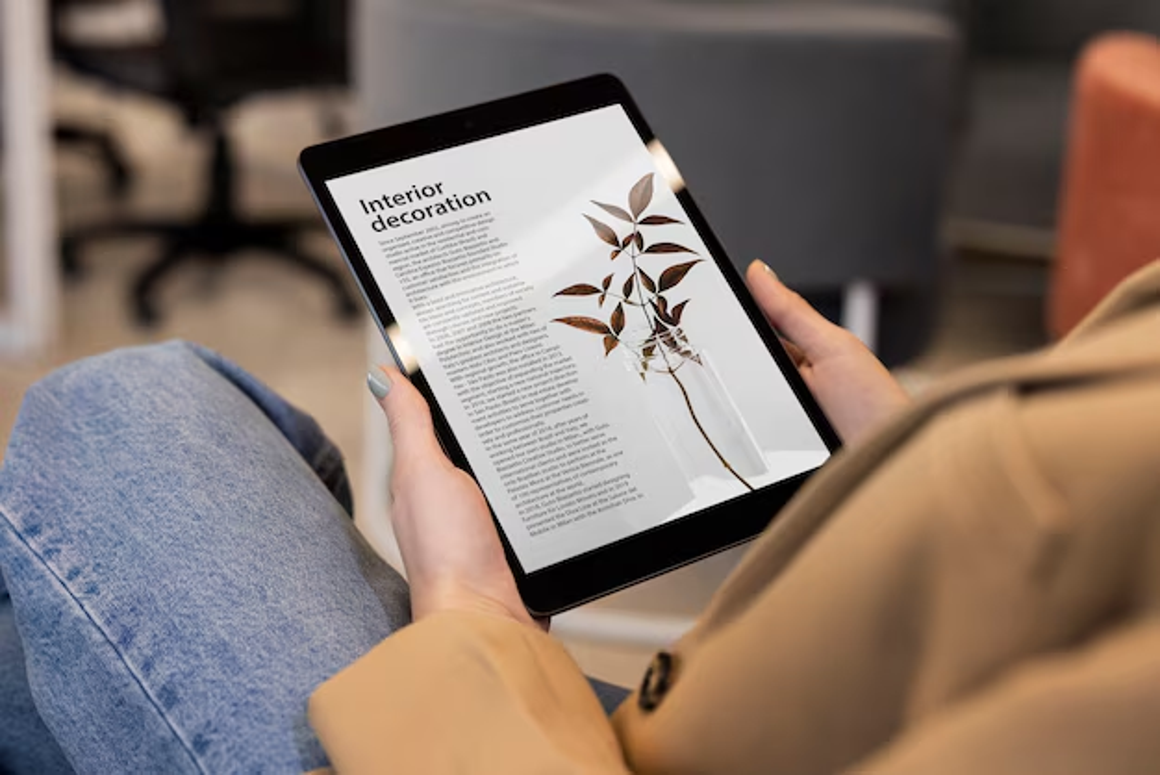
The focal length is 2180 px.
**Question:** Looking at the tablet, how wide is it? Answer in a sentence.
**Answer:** In reality, the tablet is 15.0 cm wide.

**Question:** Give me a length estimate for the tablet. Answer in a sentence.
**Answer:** Judging from the image, the tablet is about 23.5 cm long.

